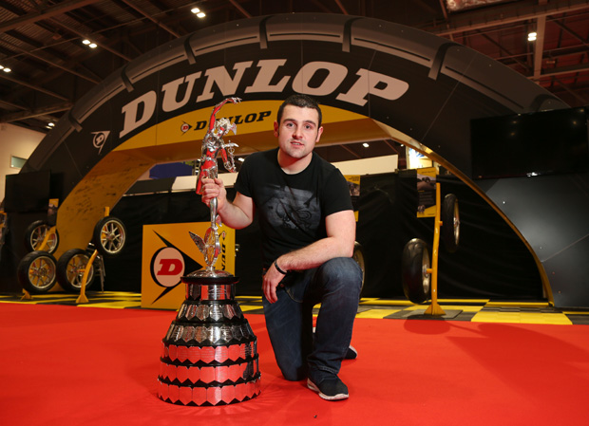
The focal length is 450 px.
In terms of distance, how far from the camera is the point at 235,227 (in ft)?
5.24

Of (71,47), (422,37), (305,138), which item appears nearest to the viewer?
(305,138)

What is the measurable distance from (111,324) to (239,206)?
2.04 meters

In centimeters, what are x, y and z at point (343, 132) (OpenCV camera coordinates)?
(52, -86, 475)

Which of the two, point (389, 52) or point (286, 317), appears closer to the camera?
point (286, 317)

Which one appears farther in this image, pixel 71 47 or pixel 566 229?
pixel 71 47

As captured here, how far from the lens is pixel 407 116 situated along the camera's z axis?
14.1 ft

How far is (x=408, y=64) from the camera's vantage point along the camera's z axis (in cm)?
433

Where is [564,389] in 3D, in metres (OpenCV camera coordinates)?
(0.85, 0.56, 1.42)

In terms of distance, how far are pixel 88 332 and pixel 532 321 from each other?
296 centimetres

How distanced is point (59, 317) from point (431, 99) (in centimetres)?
377

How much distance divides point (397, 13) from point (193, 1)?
3.64 metres

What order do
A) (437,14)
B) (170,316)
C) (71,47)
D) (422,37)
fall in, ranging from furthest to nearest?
(71,47)
(437,14)
(422,37)
(170,316)

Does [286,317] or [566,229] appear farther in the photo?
[566,229]

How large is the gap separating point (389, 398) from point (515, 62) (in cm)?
985

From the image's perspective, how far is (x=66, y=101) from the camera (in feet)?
34.8

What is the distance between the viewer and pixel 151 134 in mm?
5441

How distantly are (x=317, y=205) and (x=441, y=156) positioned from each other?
3.01 m

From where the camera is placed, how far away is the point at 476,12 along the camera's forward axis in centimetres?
719

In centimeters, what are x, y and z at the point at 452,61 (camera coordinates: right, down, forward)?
(149, -143, 421)

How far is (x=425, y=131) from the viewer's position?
425cm

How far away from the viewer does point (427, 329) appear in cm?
282

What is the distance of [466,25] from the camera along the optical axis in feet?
23.7
